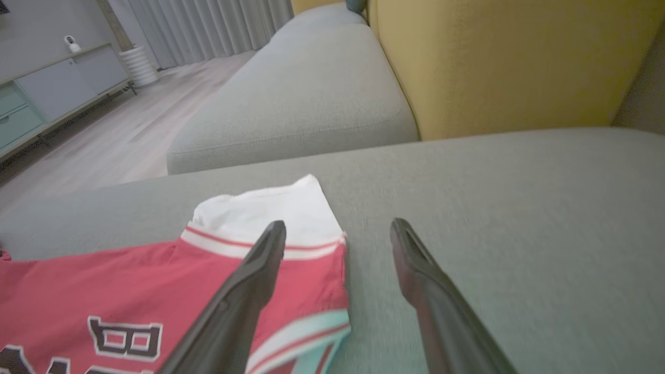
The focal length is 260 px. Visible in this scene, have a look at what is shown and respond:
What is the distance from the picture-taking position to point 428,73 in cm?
46.6

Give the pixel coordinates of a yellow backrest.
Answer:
(503, 59)

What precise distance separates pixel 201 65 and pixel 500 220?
3.86 metres

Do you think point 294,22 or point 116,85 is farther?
point 116,85

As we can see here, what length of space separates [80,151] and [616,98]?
250.6 cm

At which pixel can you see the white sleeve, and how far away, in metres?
(270, 209), 0.258 metres

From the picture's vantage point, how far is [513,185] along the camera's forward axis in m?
0.25

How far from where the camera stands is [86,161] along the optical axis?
1558 millimetres

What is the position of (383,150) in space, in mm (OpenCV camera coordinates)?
(68, -49, 350)

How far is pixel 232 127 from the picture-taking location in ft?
1.85

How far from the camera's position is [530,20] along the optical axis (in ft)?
1.11

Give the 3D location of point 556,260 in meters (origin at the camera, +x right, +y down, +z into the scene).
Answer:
(0.162, 0.053, 0.179)

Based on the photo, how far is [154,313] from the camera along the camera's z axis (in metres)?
0.19

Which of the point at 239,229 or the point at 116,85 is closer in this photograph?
the point at 239,229

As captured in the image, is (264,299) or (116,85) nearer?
(264,299)

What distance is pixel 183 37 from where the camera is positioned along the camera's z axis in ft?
11.20

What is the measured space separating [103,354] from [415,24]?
0.64 meters

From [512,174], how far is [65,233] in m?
0.54

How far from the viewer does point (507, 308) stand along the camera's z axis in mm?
159
